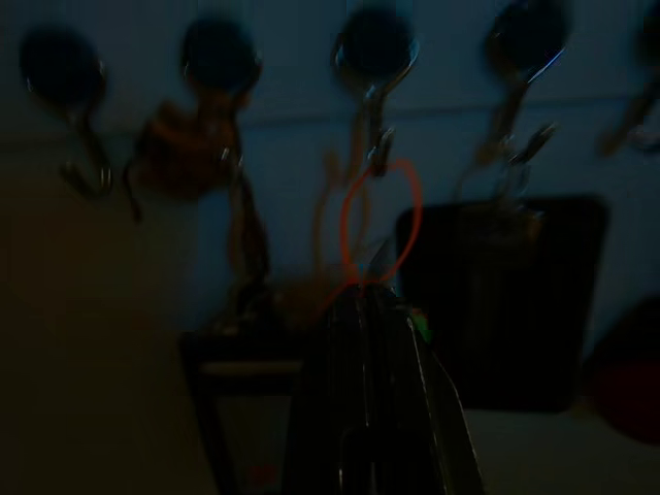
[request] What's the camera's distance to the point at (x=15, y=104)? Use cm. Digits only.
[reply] 11.2
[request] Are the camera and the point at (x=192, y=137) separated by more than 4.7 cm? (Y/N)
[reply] Y
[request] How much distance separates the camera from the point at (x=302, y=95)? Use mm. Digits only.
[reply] 116
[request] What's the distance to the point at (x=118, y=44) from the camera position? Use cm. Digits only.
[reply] 10.7
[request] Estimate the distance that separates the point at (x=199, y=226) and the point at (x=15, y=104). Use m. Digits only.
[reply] 0.059
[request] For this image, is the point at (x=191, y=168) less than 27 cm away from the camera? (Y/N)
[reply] Y
